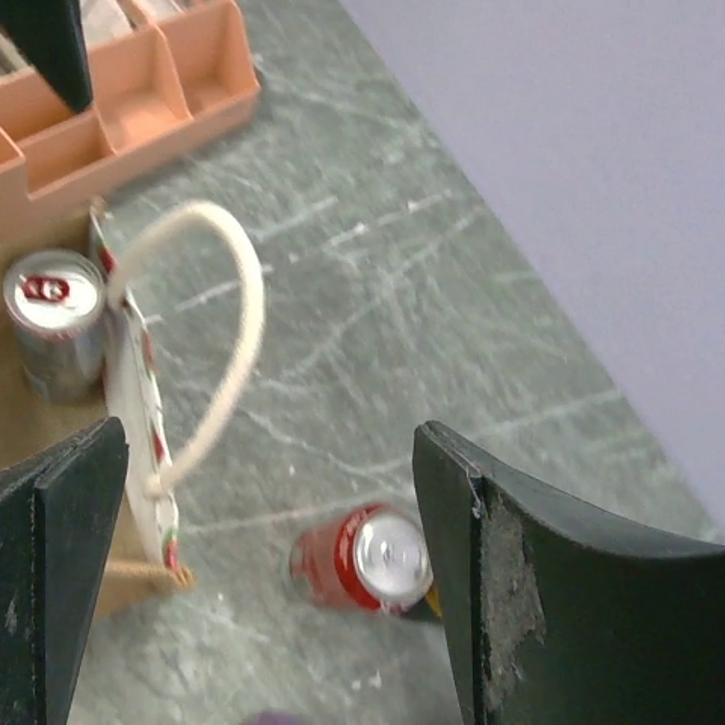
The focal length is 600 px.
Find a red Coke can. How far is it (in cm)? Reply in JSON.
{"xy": [363, 559], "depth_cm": 34.6}
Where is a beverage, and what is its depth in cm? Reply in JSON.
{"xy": [55, 290], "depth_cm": 32.5}
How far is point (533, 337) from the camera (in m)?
0.601
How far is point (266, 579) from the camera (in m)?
0.435
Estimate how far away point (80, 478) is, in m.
0.116
